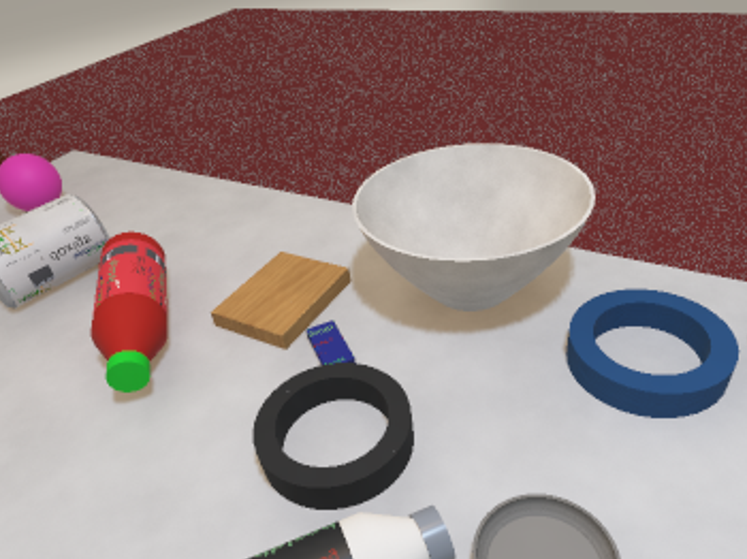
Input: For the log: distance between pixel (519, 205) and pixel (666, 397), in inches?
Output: 8.6 inches.
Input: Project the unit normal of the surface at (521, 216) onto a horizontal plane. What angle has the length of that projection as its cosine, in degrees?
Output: 35°.
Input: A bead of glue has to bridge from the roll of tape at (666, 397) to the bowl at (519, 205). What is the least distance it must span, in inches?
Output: 1.5 inches.
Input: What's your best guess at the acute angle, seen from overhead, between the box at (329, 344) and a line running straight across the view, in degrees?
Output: 68°.
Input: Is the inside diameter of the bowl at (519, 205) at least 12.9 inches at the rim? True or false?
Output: False.
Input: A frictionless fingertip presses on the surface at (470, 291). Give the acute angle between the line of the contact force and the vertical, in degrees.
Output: 56°.
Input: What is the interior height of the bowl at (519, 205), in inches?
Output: 3.5 inches.
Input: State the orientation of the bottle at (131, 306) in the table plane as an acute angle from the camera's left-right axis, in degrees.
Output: 73°.
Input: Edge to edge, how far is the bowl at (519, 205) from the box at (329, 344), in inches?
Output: 2.6 inches.
